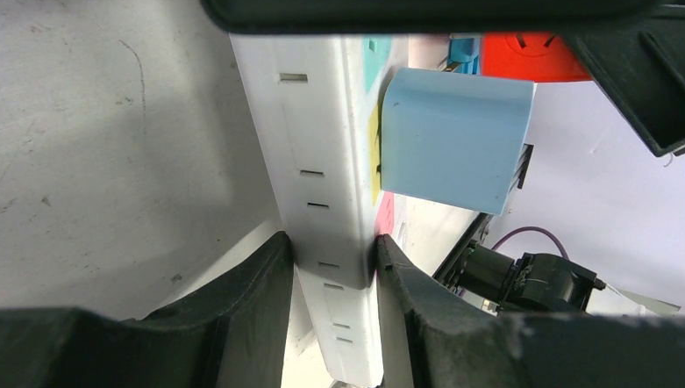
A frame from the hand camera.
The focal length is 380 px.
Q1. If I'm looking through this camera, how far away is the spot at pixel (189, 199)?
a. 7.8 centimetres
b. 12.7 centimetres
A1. b

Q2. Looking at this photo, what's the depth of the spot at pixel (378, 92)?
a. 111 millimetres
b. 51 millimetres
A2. a

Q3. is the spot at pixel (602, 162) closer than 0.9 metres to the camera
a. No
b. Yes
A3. b

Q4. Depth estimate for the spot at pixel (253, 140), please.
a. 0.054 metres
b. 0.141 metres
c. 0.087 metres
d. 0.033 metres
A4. b

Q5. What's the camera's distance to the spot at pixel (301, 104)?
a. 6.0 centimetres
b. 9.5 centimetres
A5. b

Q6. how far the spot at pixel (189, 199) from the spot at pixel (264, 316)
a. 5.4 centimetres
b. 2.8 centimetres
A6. a

